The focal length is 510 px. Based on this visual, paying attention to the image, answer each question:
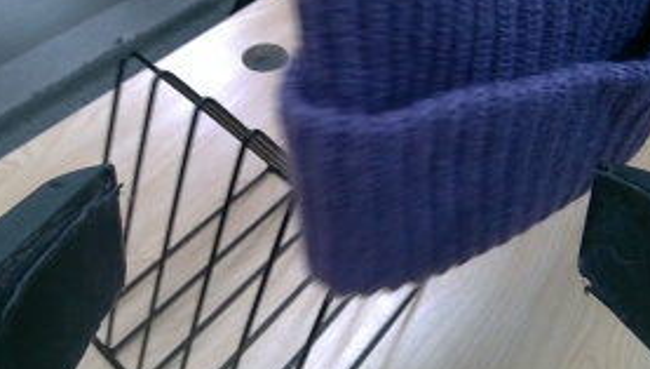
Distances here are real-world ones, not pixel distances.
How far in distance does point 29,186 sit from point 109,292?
39.8cm

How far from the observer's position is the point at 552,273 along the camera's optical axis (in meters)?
0.381

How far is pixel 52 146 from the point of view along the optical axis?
0.447m

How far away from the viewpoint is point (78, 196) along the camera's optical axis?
0.076 metres

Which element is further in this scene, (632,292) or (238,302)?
(238,302)

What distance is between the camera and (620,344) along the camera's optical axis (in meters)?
0.349

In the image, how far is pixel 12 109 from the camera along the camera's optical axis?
1.286 metres

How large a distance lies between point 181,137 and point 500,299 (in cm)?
29.7

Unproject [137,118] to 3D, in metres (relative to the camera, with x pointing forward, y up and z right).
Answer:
(0.472, 0.063, -0.179)

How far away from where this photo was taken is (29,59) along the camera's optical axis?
1.419 meters

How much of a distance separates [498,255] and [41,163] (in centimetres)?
38.9

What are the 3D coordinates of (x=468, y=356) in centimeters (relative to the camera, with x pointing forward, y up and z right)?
(34.2, -11.1, 9.2)

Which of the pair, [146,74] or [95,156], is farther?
[146,74]

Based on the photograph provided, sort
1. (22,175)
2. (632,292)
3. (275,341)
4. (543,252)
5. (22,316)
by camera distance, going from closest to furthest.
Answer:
1. (22,316)
2. (632,292)
3. (275,341)
4. (543,252)
5. (22,175)

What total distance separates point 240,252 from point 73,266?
316mm

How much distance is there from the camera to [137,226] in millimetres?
398

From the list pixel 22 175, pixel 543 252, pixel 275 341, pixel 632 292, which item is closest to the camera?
pixel 632 292

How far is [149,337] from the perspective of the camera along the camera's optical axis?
341mm

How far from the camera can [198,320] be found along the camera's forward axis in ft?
1.062

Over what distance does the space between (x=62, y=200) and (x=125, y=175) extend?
382 mm

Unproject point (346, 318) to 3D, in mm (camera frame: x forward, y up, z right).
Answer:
(355, -91, 14)

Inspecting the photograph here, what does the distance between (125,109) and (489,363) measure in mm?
379
